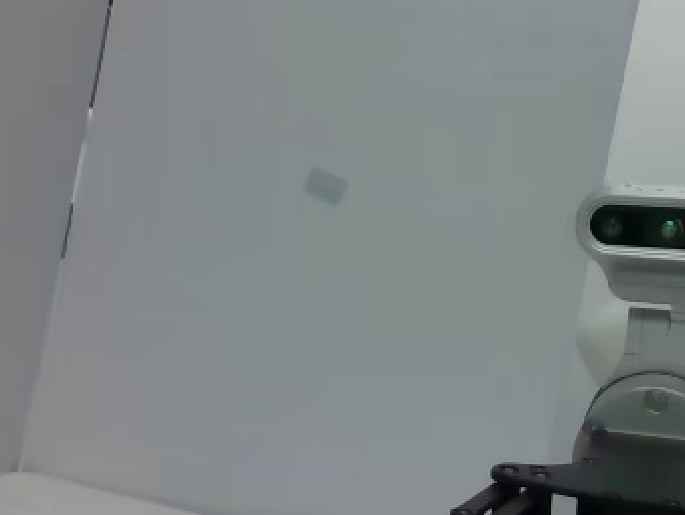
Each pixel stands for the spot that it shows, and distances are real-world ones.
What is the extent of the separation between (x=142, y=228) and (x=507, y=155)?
0.296m

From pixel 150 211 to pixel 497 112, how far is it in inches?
11.28

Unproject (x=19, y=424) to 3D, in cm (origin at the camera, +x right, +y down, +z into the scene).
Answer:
(-25.6, 13.2, 98.8)

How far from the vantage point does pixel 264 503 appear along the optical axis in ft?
3.142

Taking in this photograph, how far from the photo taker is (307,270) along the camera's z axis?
0.957 meters

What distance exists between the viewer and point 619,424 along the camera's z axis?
0.477 m

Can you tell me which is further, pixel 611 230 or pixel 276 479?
pixel 276 479

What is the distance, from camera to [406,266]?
940mm

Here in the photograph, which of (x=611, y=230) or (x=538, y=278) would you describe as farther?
(x=538, y=278)

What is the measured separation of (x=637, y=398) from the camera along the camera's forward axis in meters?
0.474

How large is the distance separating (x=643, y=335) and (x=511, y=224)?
42.9 centimetres

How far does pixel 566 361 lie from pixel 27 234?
0.417 metres

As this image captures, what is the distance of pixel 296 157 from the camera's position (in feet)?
3.157

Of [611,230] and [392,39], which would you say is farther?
[392,39]

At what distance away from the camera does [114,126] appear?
99.8cm

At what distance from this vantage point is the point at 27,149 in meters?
0.919

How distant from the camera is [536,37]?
36.36 inches

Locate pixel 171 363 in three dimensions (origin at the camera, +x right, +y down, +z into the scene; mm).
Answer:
(-135, 84, 980)

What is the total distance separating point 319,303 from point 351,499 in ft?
0.495

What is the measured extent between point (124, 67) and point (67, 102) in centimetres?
5.9

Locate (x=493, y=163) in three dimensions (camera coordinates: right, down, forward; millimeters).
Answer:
(114, -71, 928)
